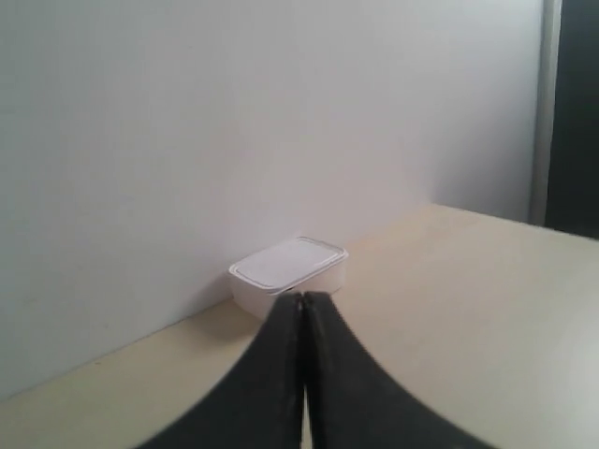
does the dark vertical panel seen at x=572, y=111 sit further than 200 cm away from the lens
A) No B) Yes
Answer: A) No
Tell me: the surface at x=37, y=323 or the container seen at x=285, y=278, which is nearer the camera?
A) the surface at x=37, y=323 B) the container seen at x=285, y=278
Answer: A) the surface at x=37, y=323
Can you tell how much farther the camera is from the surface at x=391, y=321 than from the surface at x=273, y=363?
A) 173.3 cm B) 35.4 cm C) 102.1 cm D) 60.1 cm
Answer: D) 60.1 cm
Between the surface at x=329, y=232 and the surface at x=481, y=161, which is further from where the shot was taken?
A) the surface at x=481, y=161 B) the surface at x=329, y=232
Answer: A) the surface at x=481, y=161
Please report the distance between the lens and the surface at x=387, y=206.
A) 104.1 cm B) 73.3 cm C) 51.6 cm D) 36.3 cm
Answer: A) 104.1 cm
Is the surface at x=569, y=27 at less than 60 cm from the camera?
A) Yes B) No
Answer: B) No
